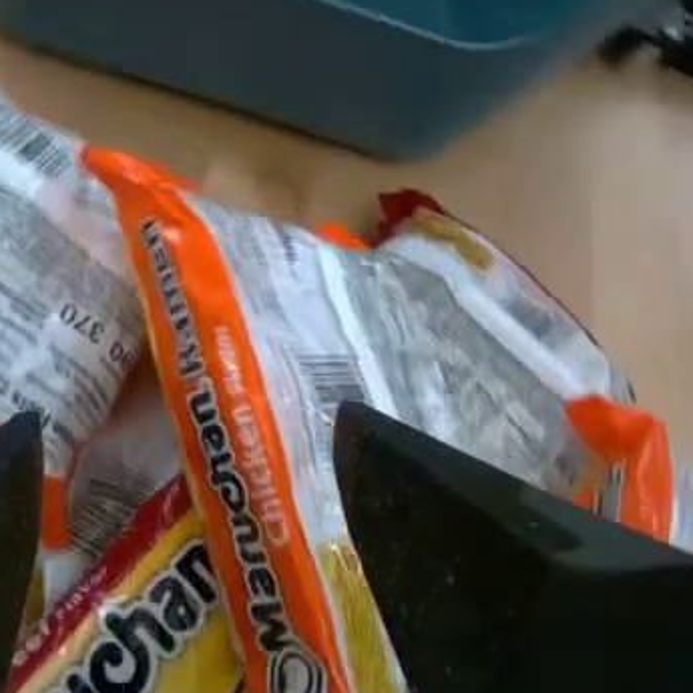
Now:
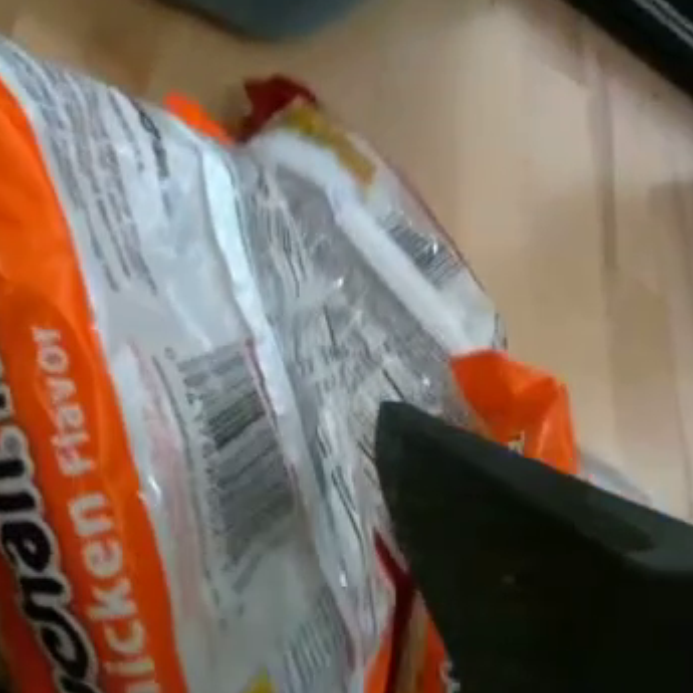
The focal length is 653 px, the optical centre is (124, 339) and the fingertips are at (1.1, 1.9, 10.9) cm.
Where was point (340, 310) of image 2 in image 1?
[464, 367]
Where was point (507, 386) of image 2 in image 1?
[610, 422]
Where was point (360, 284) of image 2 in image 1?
[482, 349]
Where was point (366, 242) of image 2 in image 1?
[484, 316]
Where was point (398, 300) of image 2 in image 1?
[516, 359]
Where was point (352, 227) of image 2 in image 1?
[471, 305]
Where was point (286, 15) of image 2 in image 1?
[410, 143]
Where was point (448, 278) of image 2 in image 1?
[564, 341]
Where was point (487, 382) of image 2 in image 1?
[593, 419]
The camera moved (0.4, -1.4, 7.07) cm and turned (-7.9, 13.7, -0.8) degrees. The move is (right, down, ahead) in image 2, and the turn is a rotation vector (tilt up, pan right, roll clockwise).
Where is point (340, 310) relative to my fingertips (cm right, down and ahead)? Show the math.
In image 1: (464, 367)
Lens distortion: small
Without the rotation = (464, 367) rotated by (7.9, -13.7, 0.8) degrees = (285, 281)
Disparity in x = 285 - 340 = -55 px
Pixels from centre = 285 - 124 = 161 px
Depth = (focal length * move right - pixels from centre * move ahead) / disparity = (653 * 0.4 - 161 * 7.07) / (-55) = (261.2 - 1138.27) / (-55) = -877.07 / (-55) = 15.9 cm
Right of the camera = (x - centre x) * depth / focal length = (340 - 124) * 15.9 / 653 = 5.3 cm
Down from the camera = (y - centre y) * depth / focal length = (310 - 339) * 15.9 / 653 = -0.7 cm
From the fingertips = (right, down, depth) - fingertips = (5.3, -0.7, 15.9) - (1.1, 1.9, 10.9) = (4.2, -2.6, 5.0) cm
Between the fingers? no
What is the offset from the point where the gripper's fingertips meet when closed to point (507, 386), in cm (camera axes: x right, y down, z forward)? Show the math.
In image 1: (610, 422)
Lens distortion: small
Without the rotation = (610, 422) rotated by (7.9, -13.7, 0.8) degrees = (398, 331)
Disparity in x = 398 - 507 = -109 px
Pixels from centre = 398 - 124 = 274 px
Depth = (focal length * move right - pixels from centre * move ahead) / disparity = (653 * 0.4 - 274 * 7.07) / (-109) = (261.2 - 1937.18) / (-109) = -1675.98 / (-109) = 15.4 cm
Right of the camera = (x - centre x) * depth / focal length = (507 - 124) * 15.4 / 653 = 9.0 cm
Down from the camera = (y - centre y) * depth / focal length = (386 - 339) * 15.4 / 653 = 1.1 cm
From the fingertips = (right, down, depth) - fingertips = (9.0, 1.1, 15.4) - (1.1, 1.9, 10.9) = (7.9, -0.8, 4.5) cm
Between the fingers? no
